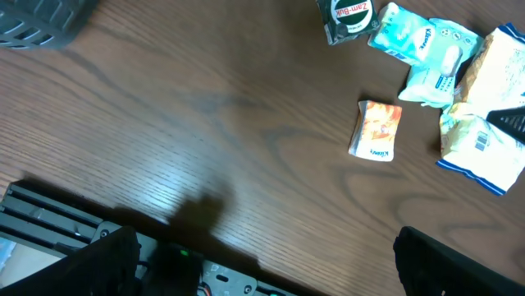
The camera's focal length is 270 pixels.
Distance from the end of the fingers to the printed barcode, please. My estimate: 39.4 centimeters.
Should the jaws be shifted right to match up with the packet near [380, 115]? Yes.
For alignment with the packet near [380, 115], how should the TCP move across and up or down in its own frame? The gripper should go 14.5 centimeters right and 3.7 centimeters down.
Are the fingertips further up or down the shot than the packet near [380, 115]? The fingertips are further down in the shot.
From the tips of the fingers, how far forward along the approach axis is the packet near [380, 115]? About 24.8 centimeters, forward only.
